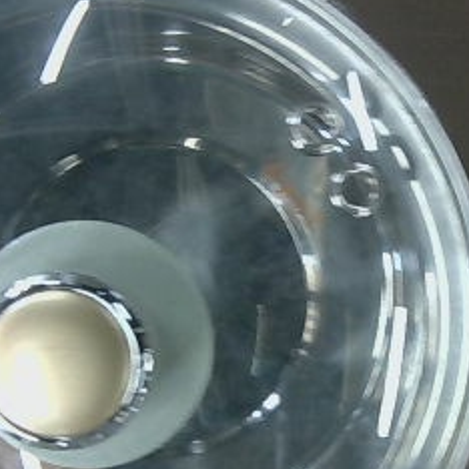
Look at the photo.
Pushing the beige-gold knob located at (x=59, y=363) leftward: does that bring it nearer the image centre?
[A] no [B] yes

A

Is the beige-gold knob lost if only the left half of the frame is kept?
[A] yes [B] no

B

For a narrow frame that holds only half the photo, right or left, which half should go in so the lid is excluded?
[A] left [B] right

B

